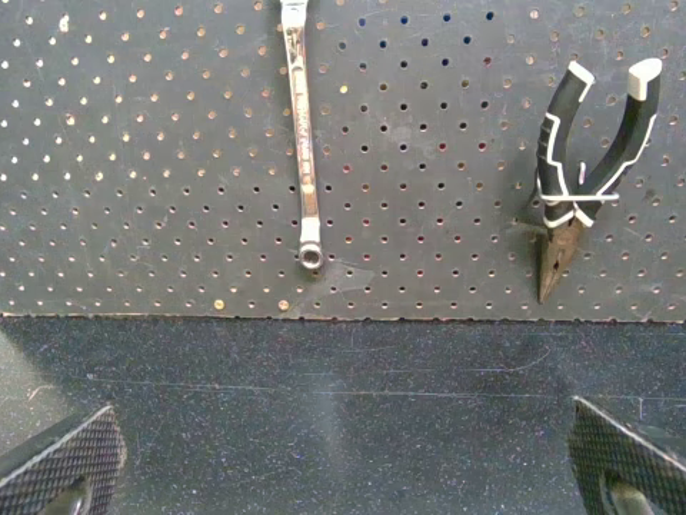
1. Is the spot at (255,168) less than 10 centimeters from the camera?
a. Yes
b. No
b
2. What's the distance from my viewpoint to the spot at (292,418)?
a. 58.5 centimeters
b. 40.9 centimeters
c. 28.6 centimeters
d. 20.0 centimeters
c
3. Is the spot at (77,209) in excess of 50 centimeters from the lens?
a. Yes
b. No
b
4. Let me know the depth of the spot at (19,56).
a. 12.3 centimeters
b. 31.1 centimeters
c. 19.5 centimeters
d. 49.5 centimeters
b
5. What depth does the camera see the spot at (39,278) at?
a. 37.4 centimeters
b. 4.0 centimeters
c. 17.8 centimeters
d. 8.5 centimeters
a
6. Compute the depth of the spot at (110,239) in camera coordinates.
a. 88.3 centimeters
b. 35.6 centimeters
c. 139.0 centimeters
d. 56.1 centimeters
b
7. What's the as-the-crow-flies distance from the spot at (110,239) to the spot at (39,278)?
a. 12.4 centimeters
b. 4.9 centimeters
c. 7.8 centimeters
c
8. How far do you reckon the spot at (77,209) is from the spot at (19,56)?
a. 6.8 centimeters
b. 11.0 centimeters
b
